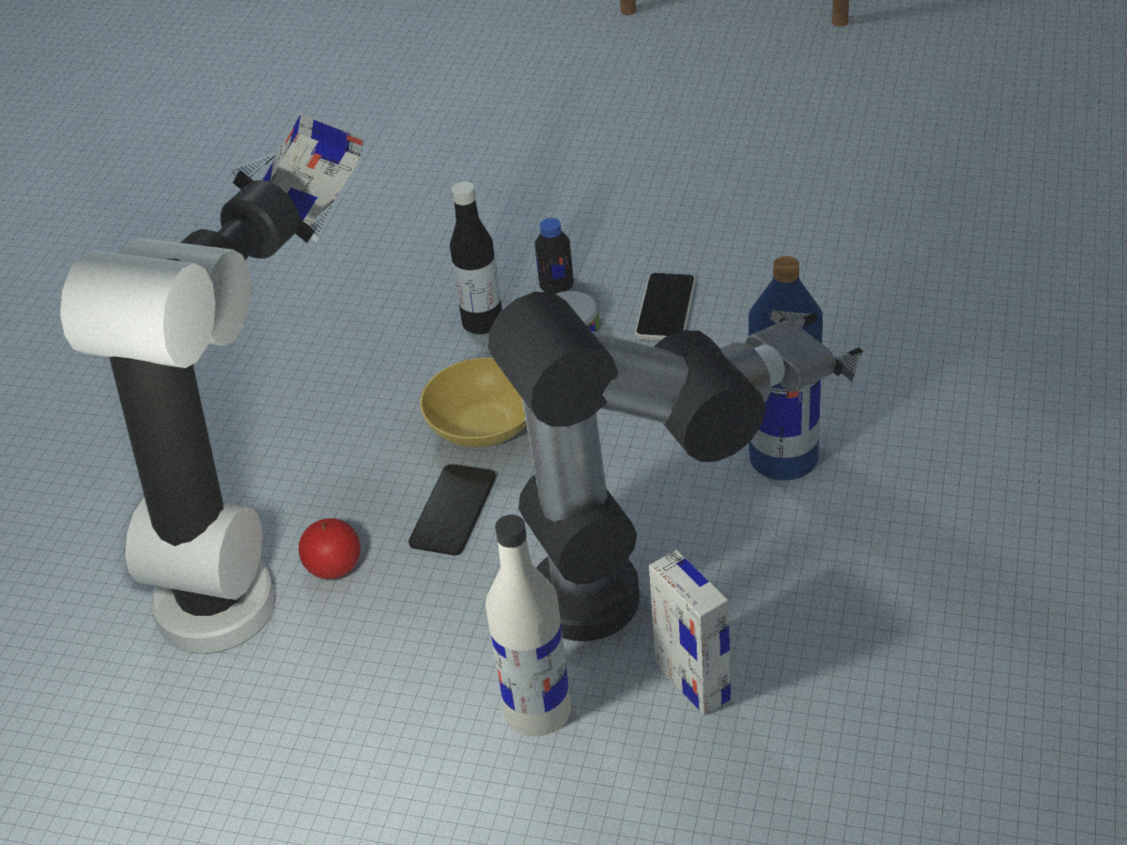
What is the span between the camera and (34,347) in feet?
7.898

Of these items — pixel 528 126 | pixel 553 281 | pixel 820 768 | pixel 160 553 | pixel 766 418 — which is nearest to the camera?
pixel 820 768

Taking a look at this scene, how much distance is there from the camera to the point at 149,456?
1.802 meters

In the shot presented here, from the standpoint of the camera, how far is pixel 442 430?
2182 mm

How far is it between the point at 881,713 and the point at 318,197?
93.0cm

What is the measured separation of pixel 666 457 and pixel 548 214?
1.877ft

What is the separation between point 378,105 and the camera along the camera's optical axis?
2.815 meters

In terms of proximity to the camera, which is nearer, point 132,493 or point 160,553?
point 160,553

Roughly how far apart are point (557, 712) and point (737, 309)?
0.756m

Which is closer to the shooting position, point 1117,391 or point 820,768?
point 820,768

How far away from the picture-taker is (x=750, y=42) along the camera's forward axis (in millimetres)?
2866

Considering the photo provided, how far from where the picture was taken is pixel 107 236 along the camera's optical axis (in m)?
2.599

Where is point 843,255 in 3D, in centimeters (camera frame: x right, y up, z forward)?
(41.0, 24.4, 241.0)

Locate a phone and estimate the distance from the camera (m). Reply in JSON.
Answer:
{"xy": [452, 510], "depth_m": 2.084}

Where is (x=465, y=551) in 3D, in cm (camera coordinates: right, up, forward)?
(-12.1, -16.0, 204.1)

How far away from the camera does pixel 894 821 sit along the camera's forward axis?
1713 millimetres

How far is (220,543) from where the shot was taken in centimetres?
186.4

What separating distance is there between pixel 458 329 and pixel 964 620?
2.775 ft
